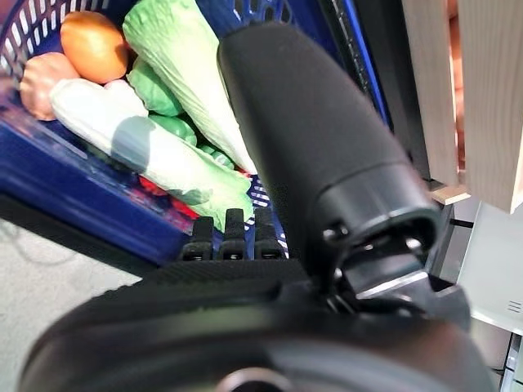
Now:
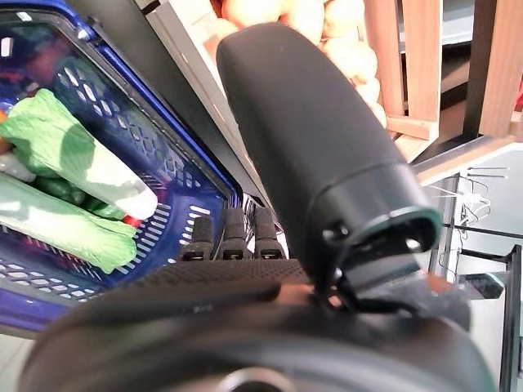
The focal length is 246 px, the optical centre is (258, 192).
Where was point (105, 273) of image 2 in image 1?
[219, 230]
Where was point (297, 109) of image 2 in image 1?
moved
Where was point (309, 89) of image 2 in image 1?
moved
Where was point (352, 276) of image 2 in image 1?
on the gripper
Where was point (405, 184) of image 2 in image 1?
on the gripper
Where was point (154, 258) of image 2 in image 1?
hidden
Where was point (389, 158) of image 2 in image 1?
on the gripper
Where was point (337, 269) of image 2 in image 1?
on the gripper
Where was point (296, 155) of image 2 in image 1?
on the gripper
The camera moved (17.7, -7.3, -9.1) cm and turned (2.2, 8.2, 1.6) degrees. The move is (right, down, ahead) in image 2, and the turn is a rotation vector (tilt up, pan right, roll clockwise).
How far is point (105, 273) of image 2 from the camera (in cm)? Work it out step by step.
In image 1: (219, 230)
Lens distortion: small
With the camera's turn undone = (219, 230) rotated by (-2.2, -8.2, -1.6) degrees = (183, 243)
Disparity in x = 183 - 105 = 78 px
Pixels from centre = 183 - 258 = -75 px
Depth = (focal length × move right - pixels from centre × move ahead) / disparity = (246 × 17.7 - (-75) × (-9.1)) / 78 = (4354.2 - 682.5) / 78 = 3671.7 / 78 = 47.1 cm
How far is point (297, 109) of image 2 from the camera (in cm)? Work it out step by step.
In image 1: it moved, so can't triangulate
Depth ≈ 5.9 cm
